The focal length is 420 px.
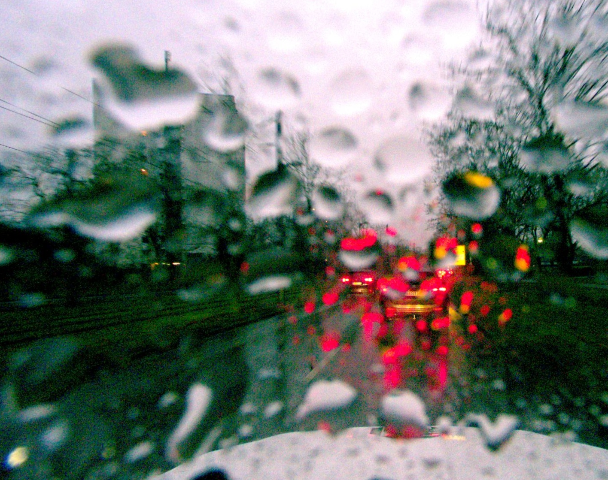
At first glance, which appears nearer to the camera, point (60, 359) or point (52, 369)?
point (52, 369)

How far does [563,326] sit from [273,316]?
917 cm

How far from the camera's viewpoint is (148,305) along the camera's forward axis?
840 inches

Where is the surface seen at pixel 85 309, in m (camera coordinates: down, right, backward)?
(3.05, -9.07, -20.63)

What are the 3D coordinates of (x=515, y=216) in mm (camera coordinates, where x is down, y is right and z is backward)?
(-1178, 10261, -18507)

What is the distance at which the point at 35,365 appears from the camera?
22.7 ft

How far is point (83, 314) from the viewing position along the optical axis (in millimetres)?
17646

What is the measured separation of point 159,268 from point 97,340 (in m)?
40.1

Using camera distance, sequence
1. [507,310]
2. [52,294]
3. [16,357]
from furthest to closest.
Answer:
[52,294] → [507,310] → [16,357]

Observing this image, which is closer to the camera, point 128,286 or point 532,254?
point 128,286

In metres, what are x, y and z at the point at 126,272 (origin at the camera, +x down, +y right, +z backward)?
(3.19, -15.91, -44.13)

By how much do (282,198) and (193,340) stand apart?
10.2m

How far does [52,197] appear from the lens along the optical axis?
4900 cm

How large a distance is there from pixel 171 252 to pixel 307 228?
35.1 meters

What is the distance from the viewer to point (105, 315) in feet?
53.8

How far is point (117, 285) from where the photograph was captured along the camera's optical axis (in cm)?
4059

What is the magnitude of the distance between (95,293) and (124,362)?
30.2 m

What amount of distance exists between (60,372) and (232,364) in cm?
765

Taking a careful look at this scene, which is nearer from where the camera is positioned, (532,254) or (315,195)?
(315,195)

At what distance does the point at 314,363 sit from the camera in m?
6.88

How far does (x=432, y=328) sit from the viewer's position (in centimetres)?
964

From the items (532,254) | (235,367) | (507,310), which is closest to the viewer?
(507,310)

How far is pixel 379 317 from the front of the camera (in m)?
9.97
